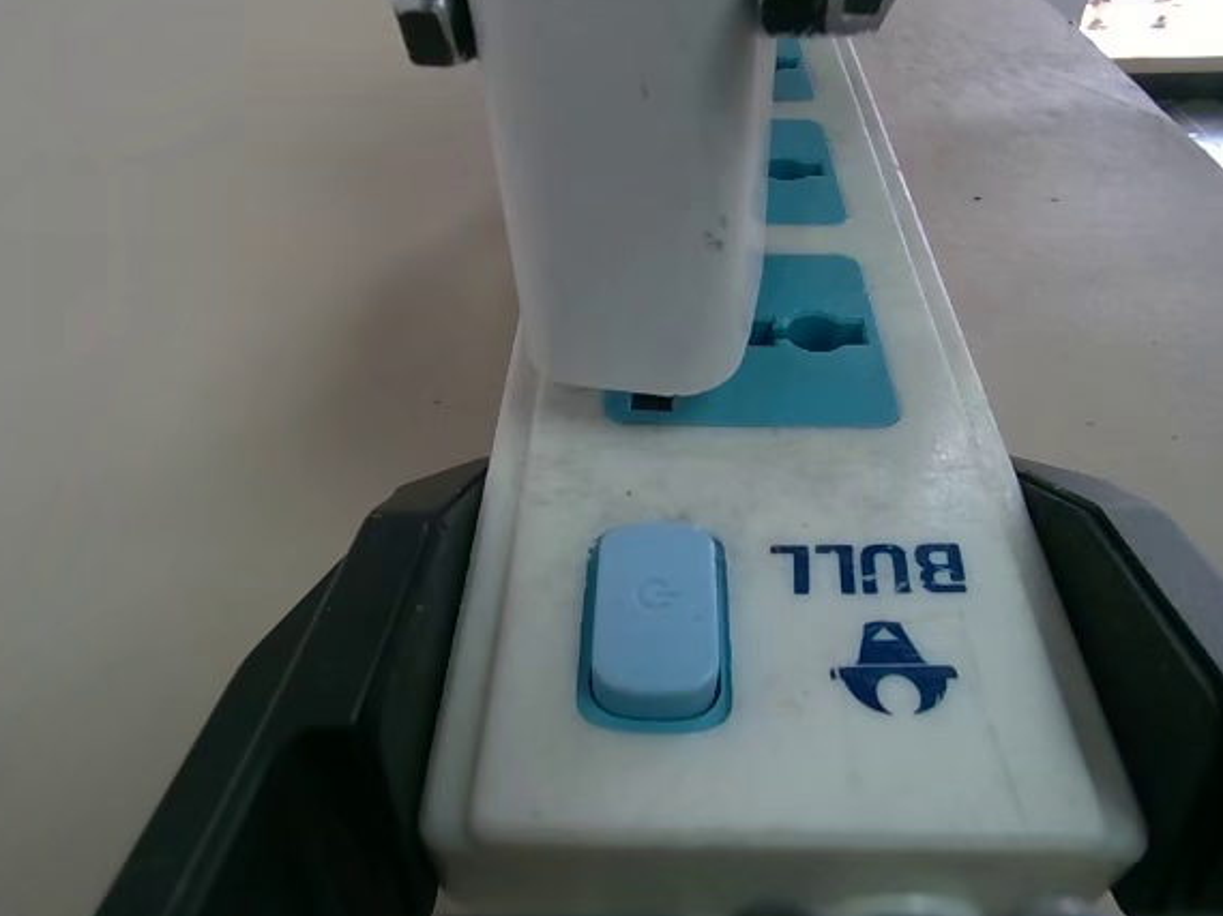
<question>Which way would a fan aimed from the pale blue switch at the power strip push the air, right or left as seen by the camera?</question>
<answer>right</answer>
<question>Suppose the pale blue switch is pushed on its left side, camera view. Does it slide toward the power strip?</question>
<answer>yes</answer>
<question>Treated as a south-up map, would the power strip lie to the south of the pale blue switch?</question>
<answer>no</answer>
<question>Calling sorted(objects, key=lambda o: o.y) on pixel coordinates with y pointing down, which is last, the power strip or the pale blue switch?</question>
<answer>the power strip</answer>
